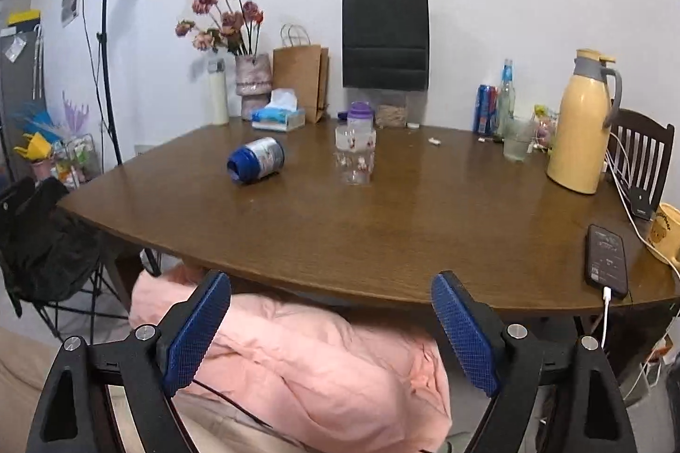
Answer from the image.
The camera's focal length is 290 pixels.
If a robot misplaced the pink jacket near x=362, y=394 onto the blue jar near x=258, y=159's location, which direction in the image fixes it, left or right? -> right
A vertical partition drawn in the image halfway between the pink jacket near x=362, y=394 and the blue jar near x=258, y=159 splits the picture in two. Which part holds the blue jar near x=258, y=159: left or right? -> left
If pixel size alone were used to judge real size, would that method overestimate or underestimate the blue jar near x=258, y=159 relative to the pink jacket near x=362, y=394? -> underestimate
